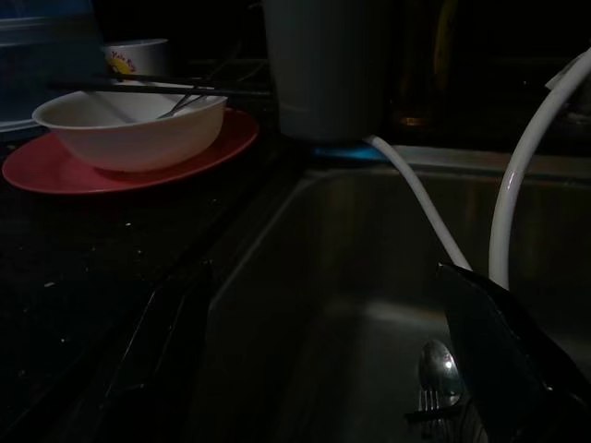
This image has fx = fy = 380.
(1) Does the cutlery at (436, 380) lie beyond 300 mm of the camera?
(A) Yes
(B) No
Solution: (A) Yes
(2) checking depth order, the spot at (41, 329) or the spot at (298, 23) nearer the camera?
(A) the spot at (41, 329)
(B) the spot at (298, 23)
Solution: (A) the spot at (41, 329)
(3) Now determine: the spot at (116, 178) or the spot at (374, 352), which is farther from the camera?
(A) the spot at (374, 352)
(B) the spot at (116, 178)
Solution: (A) the spot at (374, 352)
